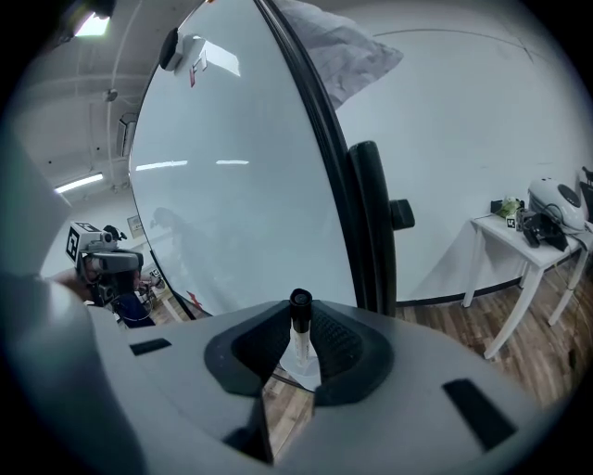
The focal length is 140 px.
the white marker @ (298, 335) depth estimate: 10.7 cm
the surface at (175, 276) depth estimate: 52.0 cm
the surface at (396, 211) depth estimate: 9.1 cm
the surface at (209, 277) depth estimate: 29.6 cm
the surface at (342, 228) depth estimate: 12.0 cm
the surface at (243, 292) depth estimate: 24.6 cm
